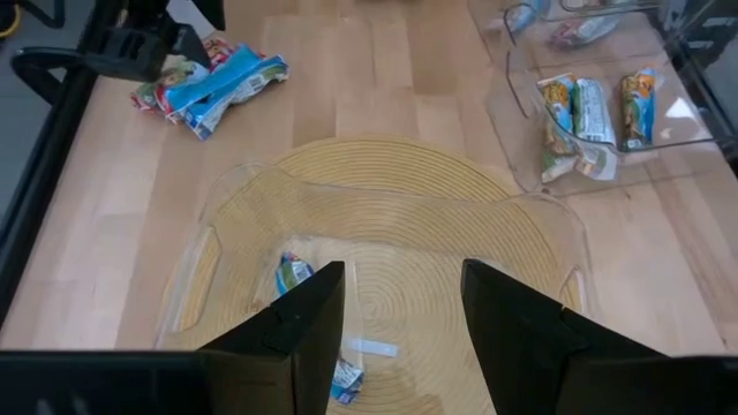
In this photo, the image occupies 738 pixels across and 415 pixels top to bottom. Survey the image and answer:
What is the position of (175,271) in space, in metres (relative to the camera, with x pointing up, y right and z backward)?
(-0.056, -0.183, -0.345)

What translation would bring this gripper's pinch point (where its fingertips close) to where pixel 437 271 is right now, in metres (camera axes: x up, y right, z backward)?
(-0.037, 0.050, -0.234)

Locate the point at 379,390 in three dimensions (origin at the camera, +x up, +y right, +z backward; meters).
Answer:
(-0.144, 0.006, -0.299)

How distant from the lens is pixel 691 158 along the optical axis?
0.40m

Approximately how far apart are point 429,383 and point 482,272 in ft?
0.80

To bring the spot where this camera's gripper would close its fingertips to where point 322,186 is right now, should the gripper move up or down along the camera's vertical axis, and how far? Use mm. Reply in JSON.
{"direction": "up", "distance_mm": 45}

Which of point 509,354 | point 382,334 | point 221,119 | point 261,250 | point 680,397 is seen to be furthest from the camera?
point 221,119

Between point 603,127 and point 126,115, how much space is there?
528 mm

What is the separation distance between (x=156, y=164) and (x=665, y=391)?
452mm

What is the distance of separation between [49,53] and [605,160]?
2.017 ft

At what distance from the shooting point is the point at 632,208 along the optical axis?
37.6cm

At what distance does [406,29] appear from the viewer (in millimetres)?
498

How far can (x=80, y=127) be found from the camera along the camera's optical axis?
42.2 centimetres

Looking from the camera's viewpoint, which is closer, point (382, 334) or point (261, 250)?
point (382, 334)

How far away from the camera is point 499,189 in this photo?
1.261 ft

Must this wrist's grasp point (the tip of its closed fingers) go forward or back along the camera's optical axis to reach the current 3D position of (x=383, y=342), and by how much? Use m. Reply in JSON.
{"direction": "forward", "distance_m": 0.206}

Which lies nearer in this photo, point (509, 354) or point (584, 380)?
point (584, 380)

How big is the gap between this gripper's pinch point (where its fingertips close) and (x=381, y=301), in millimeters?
230

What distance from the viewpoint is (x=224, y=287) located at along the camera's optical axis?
1.105 ft

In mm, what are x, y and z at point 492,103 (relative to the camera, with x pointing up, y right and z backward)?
(127, 142, -438)

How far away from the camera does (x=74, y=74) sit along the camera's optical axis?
435mm

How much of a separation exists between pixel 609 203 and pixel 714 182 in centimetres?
12.0

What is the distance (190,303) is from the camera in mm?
330

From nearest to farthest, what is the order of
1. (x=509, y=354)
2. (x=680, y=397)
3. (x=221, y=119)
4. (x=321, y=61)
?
(x=680, y=397)
(x=509, y=354)
(x=221, y=119)
(x=321, y=61)

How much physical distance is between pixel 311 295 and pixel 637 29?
0.61 meters

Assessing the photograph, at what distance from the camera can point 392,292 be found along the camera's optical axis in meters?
0.34

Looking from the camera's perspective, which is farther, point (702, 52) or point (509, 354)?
point (702, 52)
